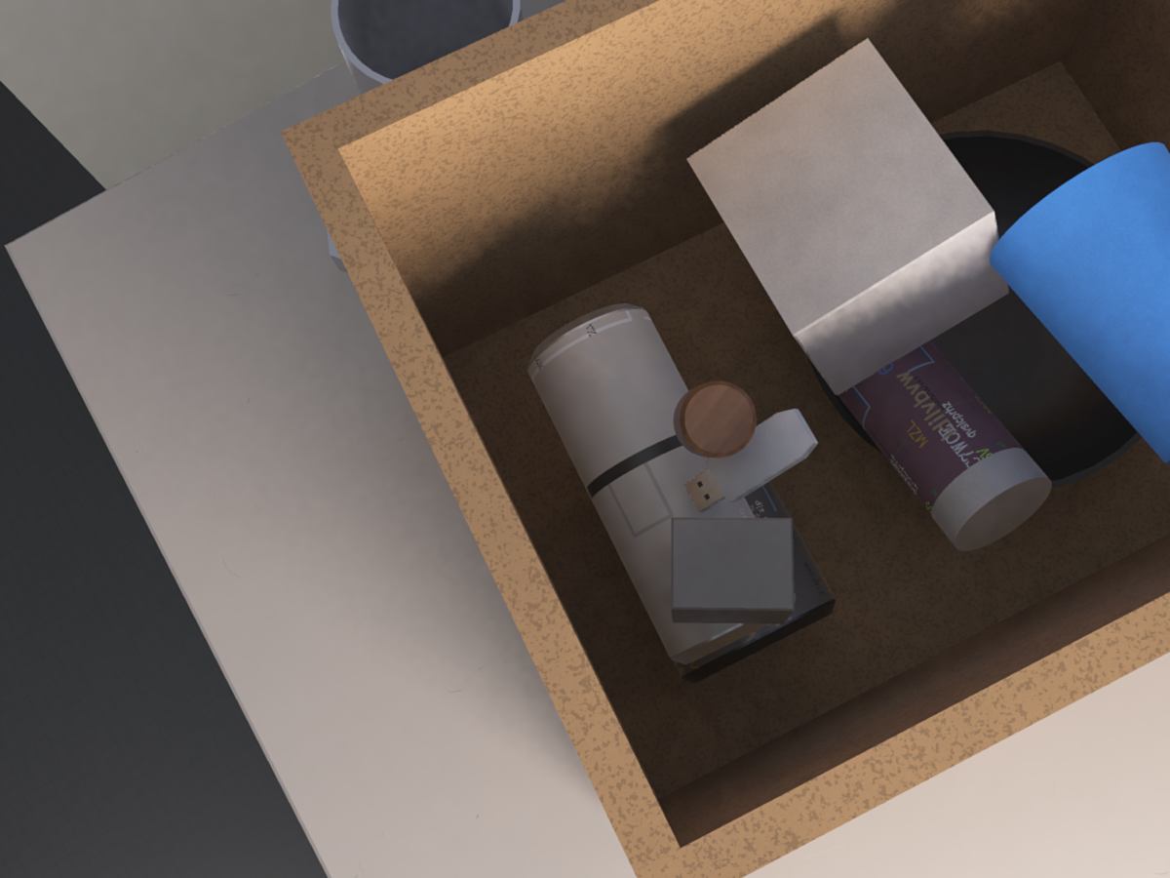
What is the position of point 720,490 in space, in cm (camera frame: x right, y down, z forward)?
(4.8, 1.8, 42.2)

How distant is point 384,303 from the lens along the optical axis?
358mm

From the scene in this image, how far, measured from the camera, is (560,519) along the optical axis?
560 mm

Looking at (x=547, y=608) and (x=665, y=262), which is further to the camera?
(x=665, y=262)

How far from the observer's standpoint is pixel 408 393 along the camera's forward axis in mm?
351

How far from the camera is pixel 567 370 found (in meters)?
0.45

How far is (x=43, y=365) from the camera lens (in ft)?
4.42

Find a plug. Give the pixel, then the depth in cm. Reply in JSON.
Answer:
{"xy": [754, 461], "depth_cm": 41.5}

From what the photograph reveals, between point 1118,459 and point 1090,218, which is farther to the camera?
point 1118,459

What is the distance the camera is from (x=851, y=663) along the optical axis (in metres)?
0.54

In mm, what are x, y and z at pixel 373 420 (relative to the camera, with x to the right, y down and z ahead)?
(-103, -9, 578)

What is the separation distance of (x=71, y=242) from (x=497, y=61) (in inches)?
12.98

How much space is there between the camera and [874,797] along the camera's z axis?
1.048 ft

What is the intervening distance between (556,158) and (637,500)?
0.434ft

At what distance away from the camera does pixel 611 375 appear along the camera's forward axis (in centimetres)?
44.1

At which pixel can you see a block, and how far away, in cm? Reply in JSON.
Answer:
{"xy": [732, 571], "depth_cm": 37.9}

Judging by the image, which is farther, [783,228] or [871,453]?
[871,453]

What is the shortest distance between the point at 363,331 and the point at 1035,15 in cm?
34.9
